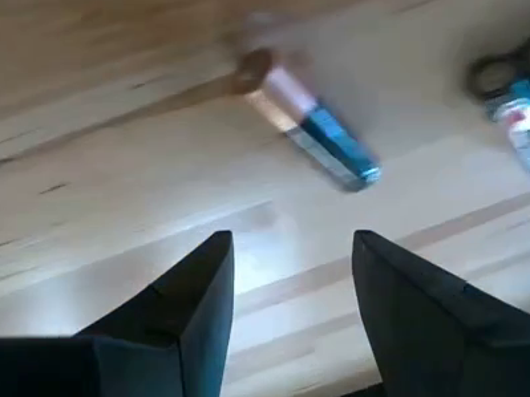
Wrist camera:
Gripper-to-single copper-and-blue cylindrical battery at (312,141) alignment offset, please.
Options: right by 0.3 cm, down by 2.4 cm | right by 0.3 cm, up by 2.4 cm
right by 0.3 cm, up by 2.4 cm
Project the fingertip-to-single copper-and-blue cylindrical battery at (312,141) vector onto the approach axis: how long is it? I need it in cm.
1.3 cm.
